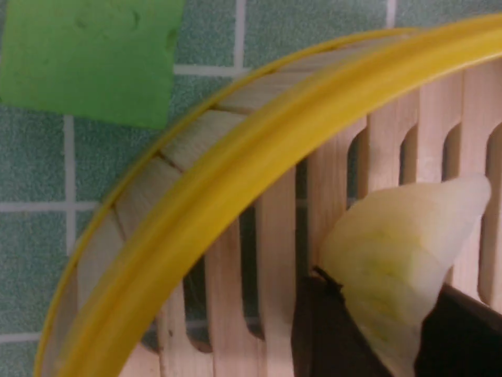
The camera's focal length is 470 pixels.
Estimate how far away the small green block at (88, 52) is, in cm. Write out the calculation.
True span: about 3.5 cm
Edges: (3, 41), (172, 64)
Span in pixels = sqrt((172 - 3)^2 + (64 - 41)^2) = 171 px
Depth = focal length * true span / span in pixels = 470 * 3.5 / 171 = 9.6 cm
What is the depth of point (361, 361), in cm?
8.4
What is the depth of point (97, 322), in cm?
8.2
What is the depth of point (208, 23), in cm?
13.7
